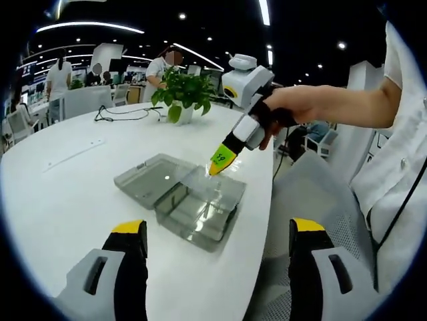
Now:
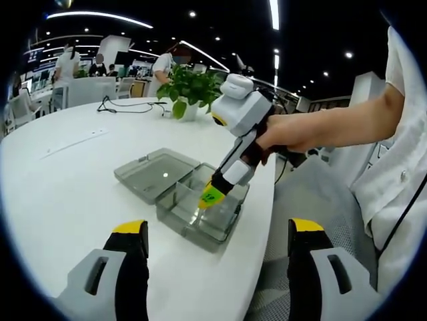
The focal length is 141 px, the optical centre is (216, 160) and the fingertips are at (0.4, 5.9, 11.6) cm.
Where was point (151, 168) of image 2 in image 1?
[149, 174]
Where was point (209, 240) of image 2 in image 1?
[207, 240]
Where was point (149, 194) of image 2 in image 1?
[148, 201]
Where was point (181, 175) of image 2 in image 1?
[178, 179]
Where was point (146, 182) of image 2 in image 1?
[145, 188]
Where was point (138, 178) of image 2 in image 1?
[137, 185]
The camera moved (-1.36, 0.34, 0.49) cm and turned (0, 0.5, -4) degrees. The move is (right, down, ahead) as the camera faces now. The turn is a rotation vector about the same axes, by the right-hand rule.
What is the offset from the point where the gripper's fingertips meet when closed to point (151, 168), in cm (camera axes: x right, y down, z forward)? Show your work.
Match in image 1: (149, 174)
Lens distortion: small
Corrected for the turn = (149, 174) rotated by (0, -0.5, 4) degrees = (147, 169)
Shift in x = 147 − 151 = -4 px, too small to triangulate
Estimated depth ≈ 27.9 cm
Right of the camera ≈ -14.0 cm
Down from the camera ≈ 1.7 cm
Offset = (right, down, depth) − fingertips = (-14.0, 1.7, 27.9) − (0.4, 5.9, 11.6) = (-14.4, -4.2, 16.3) cm
Would the fingertips close on that exact spot? no
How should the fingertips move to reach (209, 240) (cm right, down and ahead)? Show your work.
Match in image 1: (207, 240)
Lens distortion: too large to triangulate
Estimated depth ≈ 16.4 cm
Right of the camera ≈ -0.9 cm
Down from the camera ≈ 10.6 cm
Offset = (right, down, depth) − fingertips = (-0.9, 10.6, 16.4) − (0.4, 5.9, 11.6) = (-1.3, 4.7, 4.8) cm
Would the fingertips close on that exact spot? no
